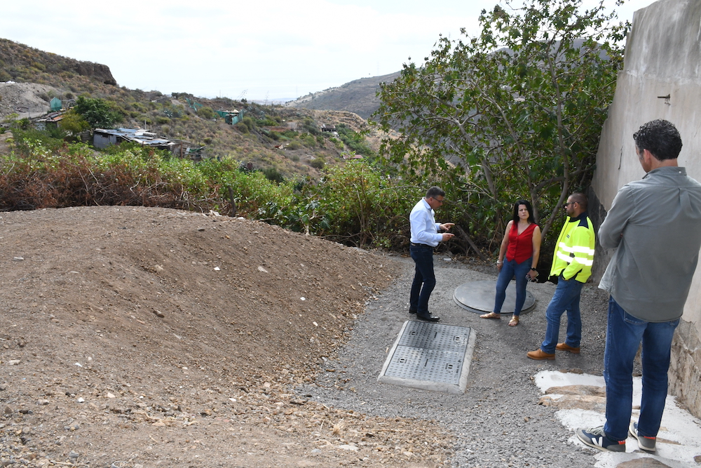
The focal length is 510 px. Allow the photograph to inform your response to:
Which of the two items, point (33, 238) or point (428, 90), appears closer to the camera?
point (33, 238)

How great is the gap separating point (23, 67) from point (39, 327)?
188ft

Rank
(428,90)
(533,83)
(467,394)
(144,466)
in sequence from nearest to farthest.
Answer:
(144,466)
(467,394)
(533,83)
(428,90)

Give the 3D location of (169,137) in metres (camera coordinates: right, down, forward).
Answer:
(-14.91, -7.93, 42.06)

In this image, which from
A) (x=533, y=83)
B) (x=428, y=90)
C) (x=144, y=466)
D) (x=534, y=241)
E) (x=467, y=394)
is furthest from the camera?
(x=428, y=90)

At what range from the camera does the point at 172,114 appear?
5062cm

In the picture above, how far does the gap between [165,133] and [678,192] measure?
45220 millimetres

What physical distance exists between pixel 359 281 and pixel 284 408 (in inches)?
128

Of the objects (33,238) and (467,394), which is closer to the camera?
(467,394)

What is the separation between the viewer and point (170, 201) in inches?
329

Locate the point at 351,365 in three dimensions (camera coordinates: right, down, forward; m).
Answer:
(0.01, 1.22, 4.72)

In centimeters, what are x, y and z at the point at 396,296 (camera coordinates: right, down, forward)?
(58, 79, 645)

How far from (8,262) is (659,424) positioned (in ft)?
17.0

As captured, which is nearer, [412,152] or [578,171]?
[578,171]

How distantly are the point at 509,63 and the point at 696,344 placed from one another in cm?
533

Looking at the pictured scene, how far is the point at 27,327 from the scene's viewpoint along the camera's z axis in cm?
344

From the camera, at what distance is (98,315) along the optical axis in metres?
3.88

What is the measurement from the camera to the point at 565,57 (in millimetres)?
7359

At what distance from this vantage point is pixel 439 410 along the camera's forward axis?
12.8ft

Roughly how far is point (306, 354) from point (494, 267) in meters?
4.06

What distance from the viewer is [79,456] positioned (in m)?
2.24

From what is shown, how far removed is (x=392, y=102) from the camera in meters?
8.31

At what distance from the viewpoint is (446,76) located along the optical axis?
7770 millimetres
